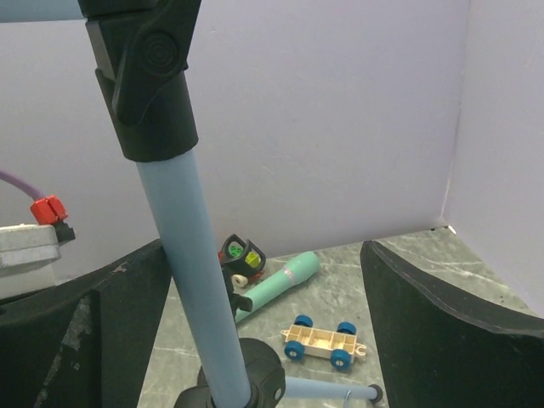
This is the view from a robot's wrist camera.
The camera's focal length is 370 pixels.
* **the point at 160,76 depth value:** 3.8 in
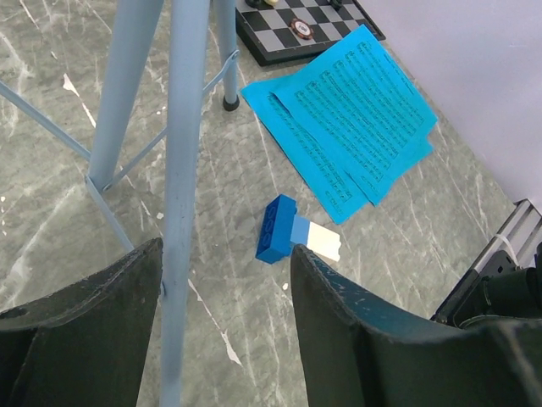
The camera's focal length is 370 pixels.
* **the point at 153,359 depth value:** 11.1 in
